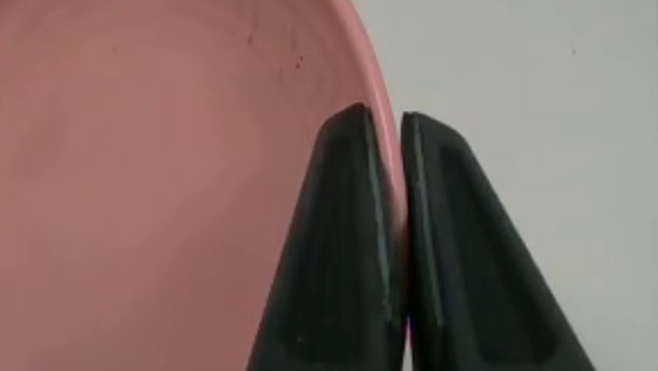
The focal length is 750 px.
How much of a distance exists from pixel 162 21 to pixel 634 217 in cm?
36.1

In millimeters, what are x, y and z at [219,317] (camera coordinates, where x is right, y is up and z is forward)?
(-23, -28, 160)

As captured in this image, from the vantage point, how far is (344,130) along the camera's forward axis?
0.397 feet

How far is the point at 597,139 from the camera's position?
0.499 meters

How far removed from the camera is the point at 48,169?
0.200m

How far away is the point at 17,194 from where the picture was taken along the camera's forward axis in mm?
205

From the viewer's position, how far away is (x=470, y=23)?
56.5 cm

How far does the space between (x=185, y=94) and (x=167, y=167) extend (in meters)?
0.018

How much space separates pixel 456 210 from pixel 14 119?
0.481 ft

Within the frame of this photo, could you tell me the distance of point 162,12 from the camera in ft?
0.594

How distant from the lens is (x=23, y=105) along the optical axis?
0.205 m

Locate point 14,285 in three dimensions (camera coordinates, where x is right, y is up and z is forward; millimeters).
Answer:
(-84, -26, 200)

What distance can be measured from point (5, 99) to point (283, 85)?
9.4 cm

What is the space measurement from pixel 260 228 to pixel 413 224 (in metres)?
0.056

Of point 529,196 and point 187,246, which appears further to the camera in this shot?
point 529,196

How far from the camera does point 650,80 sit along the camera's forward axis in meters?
0.533

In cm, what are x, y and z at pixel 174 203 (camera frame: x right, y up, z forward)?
(-3.6, -0.4, 17.6)

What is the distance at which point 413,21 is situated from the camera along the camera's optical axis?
56.0 cm

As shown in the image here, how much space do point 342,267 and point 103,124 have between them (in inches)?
4.53

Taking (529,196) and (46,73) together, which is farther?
(529,196)
